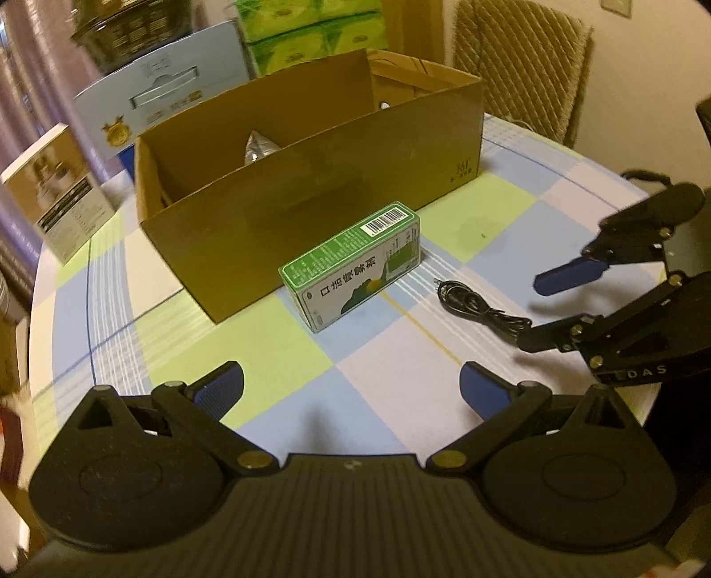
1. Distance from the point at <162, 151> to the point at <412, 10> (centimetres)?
About 87.2 centimetres
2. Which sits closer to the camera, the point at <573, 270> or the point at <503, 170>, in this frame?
The point at <573, 270>
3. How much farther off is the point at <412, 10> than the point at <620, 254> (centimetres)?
About 56.7 centimetres
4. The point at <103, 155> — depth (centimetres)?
About 37.4 centimetres
